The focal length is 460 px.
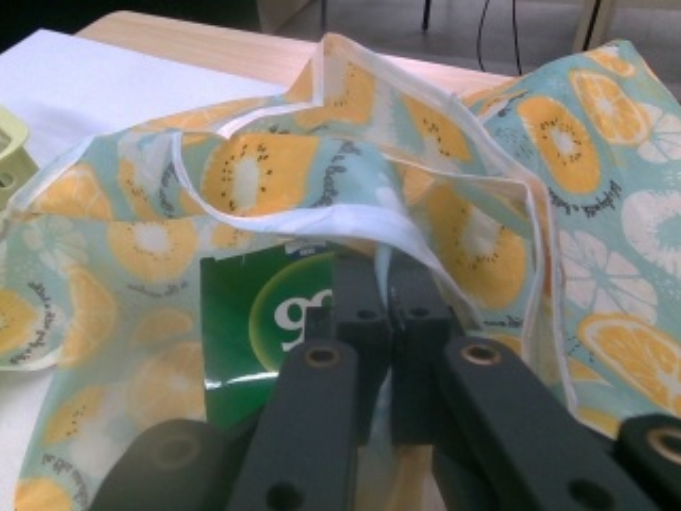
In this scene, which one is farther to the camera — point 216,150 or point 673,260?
point 673,260

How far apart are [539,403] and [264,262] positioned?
0.389ft

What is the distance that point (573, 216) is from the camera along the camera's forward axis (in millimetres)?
220

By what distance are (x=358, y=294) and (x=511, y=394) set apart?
33 millimetres

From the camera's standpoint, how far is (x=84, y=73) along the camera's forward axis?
45.7cm

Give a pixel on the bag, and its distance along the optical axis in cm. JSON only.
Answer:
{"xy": [626, 213], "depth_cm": 22.4}

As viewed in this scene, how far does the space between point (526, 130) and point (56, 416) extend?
0.258m

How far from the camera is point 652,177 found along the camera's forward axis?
22.8cm

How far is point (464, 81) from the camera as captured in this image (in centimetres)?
39.3

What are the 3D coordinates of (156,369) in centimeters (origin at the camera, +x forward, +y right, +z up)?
(23.2, -9.3, -5.8)

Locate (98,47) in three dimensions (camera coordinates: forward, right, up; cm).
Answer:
(48.7, -25.9, 22.3)

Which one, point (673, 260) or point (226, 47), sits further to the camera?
point (226, 47)

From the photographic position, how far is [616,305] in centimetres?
21.2

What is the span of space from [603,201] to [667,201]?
31 millimetres

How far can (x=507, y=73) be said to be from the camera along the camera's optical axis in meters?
1.457

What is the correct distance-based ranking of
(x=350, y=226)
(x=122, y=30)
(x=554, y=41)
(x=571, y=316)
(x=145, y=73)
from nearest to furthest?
(x=350, y=226) → (x=571, y=316) → (x=145, y=73) → (x=122, y=30) → (x=554, y=41)

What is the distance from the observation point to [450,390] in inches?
2.69

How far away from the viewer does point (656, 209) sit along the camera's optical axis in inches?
8.79
